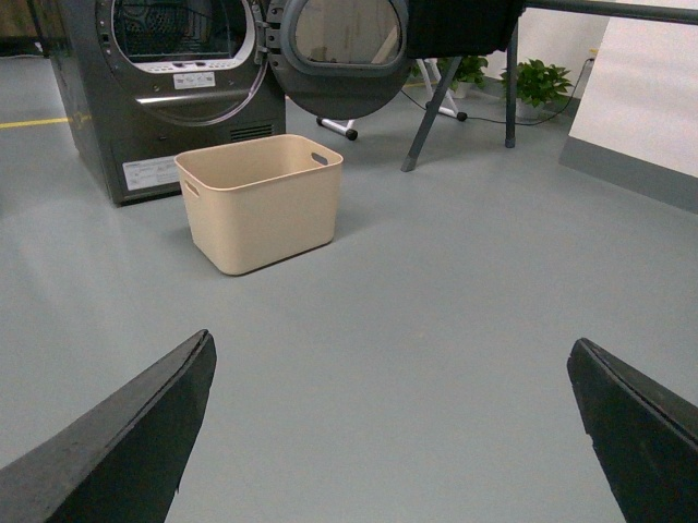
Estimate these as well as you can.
the spot at pixel 101,479 camera range: 6.3 cm
the spot at pixel 673,405 compared to the spot at pixel 347,239, nearer: the spot at pixel 673,405
depth to the spot at pixel 621,403: 8.3 cm
camera depth of the spot at pixel 208,251: 108.6 cm
farther one between the spot at pixel 291,67 and the spot at pixel 117,408: the spot at pixel 291,67
